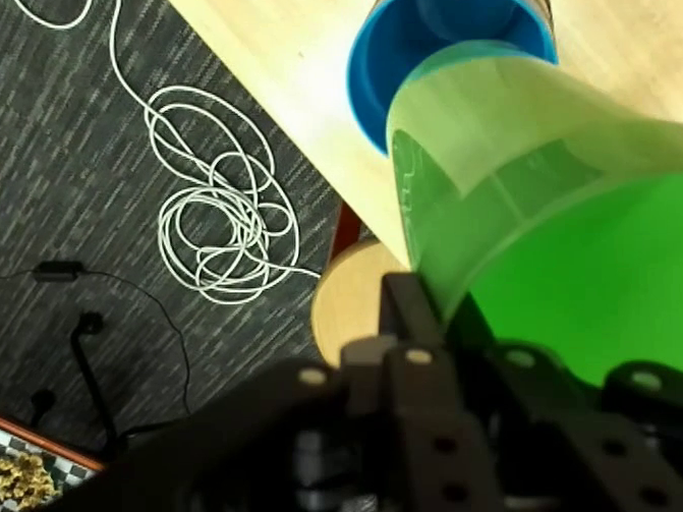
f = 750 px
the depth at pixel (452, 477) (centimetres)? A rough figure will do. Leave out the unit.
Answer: 9
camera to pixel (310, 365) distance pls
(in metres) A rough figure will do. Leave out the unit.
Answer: 0.12
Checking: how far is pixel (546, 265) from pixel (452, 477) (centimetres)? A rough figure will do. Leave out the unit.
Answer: 14
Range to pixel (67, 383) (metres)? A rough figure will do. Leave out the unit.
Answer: 2.33
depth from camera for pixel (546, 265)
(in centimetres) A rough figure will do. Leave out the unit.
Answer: 22
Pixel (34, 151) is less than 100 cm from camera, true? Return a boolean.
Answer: False
